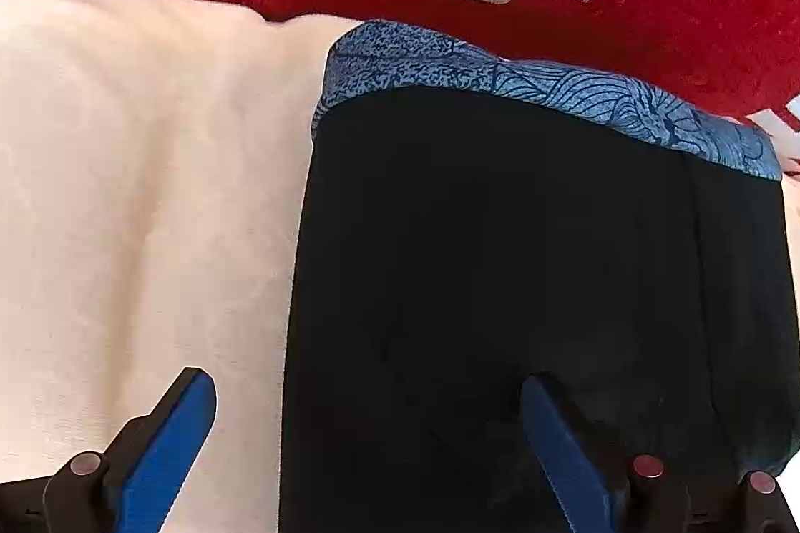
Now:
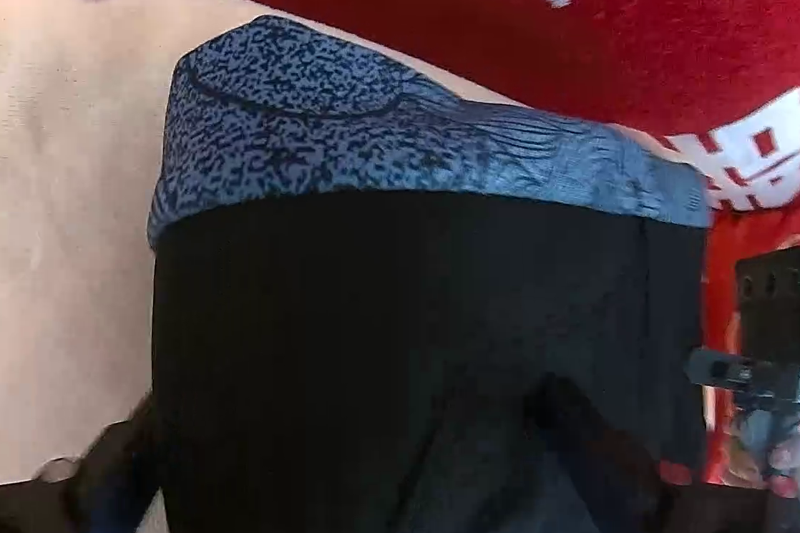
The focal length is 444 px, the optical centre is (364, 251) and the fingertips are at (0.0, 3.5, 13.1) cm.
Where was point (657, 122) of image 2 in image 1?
[729, 100]
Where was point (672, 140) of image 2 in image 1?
[754, 119]
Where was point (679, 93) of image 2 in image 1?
[731, 62]
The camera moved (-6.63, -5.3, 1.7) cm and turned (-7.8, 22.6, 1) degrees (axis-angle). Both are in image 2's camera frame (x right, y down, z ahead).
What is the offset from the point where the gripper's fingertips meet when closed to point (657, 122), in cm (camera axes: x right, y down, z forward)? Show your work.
Same point in image 1: (729, 100)
Lens distortion: too large to triangulate
Depth by eye ≈ 20.6 cm
Right of the camera ≈ 16.8 cm
Down from the camera ≈ -7.4 cm
Offset = (right, down, depth) − fingertips = (16.8, -7.4, 20.6) − (0.0, 3.5, 13.1) = (16.8, -10.9, 7.5) cm
Between the fingers? no
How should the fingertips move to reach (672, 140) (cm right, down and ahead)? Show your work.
Same point in image 1: (754, 119)
Lens distortion: too large to triangulate
Depth by eye ≈ 22.9 cm
Right of the camera ≈ 19.9 cm
Down from the camera ≈ -7.1 cm
Offset = (right, down, depth) − fingertips = (19.9, -7.1, 22.9) − (0.0, 3.5, 13.1) = (19.9, -10.6, 9.8) cm
Between the fingers? no
